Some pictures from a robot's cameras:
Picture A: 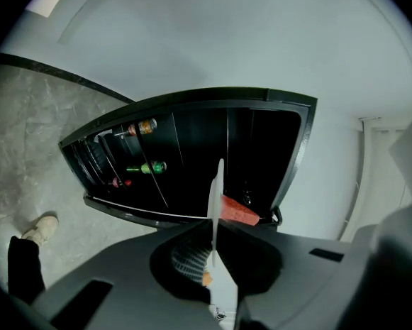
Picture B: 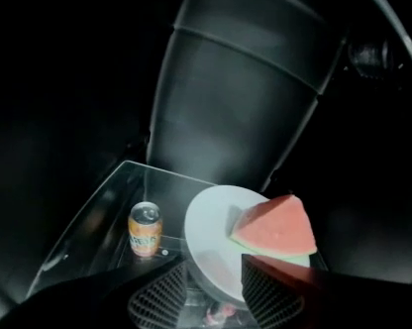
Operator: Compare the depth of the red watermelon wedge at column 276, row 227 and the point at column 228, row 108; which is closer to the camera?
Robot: the red watermelon wedge at column 276, row 227
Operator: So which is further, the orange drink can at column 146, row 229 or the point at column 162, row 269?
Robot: the orange drink can at column 146, row 229
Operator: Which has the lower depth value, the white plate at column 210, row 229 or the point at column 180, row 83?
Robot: the white plate at column 210, row 229
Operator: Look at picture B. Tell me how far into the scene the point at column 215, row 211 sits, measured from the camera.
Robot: roughly 14.3 cm
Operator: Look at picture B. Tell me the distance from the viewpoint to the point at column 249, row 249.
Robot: roughly 12.0 cm
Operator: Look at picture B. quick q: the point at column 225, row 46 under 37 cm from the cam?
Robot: yes
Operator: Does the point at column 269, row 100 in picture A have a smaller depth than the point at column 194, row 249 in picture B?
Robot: no
